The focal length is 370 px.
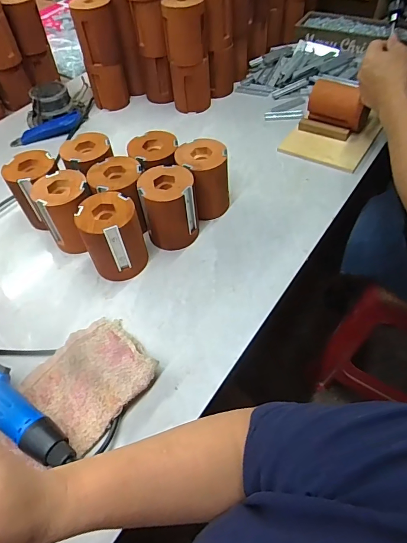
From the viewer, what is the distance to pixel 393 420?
0.203 meters

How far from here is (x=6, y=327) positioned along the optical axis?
0.502 metres

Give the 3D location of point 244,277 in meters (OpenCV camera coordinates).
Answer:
(0.058, 0.009, 0.525)

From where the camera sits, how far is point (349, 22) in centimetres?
90.3

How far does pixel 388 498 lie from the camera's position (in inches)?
6.38

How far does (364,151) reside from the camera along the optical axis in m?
0.667

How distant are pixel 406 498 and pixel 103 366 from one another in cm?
35.5

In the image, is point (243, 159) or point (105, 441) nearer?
point (105, 441)

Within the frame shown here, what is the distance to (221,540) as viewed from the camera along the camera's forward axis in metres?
0.241

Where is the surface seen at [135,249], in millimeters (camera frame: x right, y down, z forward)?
(-94, -31, 523)

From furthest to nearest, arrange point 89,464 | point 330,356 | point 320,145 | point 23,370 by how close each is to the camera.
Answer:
point 330,356 > point 320,145 > point 23,370 > point 89,464

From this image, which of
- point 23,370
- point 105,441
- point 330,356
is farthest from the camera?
point 330,356

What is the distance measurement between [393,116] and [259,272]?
27.7 cm

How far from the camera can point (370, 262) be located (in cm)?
74.6

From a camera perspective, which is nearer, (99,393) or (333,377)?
(99,393)

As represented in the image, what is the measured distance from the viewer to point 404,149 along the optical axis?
482mm

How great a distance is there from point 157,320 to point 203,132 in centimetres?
44.1

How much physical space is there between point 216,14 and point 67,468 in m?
0.791

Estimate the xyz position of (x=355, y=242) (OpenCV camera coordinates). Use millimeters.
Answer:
(295, -57, 725)

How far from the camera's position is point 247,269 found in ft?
1.746

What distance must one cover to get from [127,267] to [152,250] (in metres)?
0.061

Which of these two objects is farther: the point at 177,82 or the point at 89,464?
the point at 177,82

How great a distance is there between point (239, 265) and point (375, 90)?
32.6 centimetres
